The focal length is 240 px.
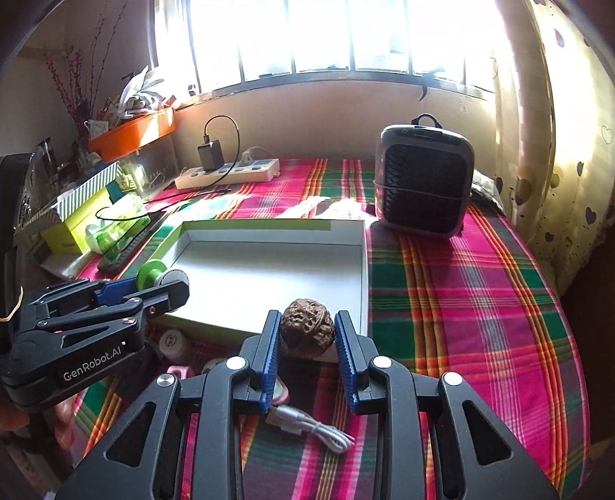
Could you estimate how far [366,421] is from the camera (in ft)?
0.43

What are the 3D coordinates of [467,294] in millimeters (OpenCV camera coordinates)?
(167, 37, 201)

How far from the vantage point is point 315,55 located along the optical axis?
1.352 feet

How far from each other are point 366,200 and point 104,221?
48.2cm

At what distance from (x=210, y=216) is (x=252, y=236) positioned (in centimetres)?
12.4

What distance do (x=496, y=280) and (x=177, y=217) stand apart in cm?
50.0

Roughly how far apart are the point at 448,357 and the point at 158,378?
0.20 m

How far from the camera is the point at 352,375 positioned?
0.07 m

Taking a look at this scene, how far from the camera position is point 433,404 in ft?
0.20

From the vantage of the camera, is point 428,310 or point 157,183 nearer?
point 428,310

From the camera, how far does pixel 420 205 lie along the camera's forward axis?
243 mm

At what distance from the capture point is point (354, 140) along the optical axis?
514 mm

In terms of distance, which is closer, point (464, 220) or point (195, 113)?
point (464, 220)

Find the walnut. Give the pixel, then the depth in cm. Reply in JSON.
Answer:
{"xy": [306, 328], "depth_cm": 10.6}

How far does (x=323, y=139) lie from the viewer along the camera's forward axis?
0.53m

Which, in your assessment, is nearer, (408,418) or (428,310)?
(408,418)

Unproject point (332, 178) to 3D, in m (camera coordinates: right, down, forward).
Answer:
(0.051, -0.154, 0.438)

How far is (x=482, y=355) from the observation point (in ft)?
0.49
